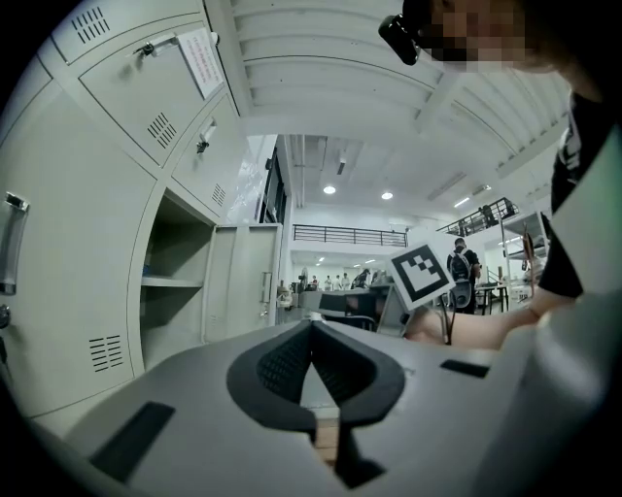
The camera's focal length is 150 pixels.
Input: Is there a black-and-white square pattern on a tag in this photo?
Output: Yes, a tag with a black-and-white square pattern is right of the middle.
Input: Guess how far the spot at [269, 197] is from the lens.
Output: 3.81 meters
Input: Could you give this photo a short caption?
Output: A gripper's view of a busy workshop
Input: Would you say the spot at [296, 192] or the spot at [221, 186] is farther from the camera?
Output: the spot at [296, 192]
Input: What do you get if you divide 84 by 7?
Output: 12
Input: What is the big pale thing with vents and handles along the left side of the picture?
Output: A set of metal lockers
